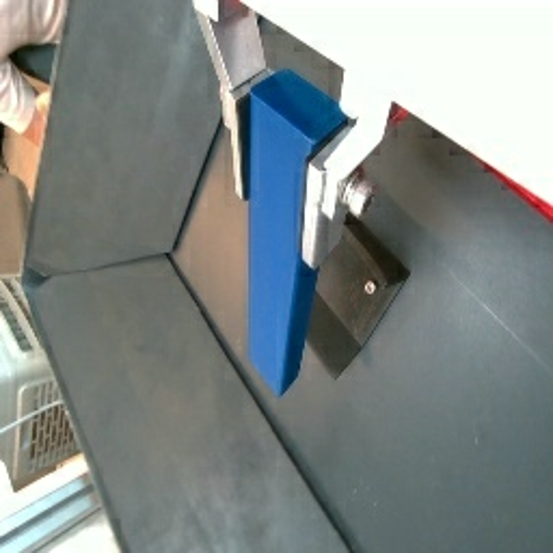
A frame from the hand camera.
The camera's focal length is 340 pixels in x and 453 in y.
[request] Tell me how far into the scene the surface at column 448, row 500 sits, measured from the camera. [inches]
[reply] 13 in
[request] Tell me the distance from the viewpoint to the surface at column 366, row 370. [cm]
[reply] 37 cm
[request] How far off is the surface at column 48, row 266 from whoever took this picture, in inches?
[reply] 21 in
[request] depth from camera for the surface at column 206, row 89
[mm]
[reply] 441 mm
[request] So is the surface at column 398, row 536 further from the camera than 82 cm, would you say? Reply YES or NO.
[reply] NO
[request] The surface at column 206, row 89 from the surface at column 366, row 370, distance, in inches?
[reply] 13 in
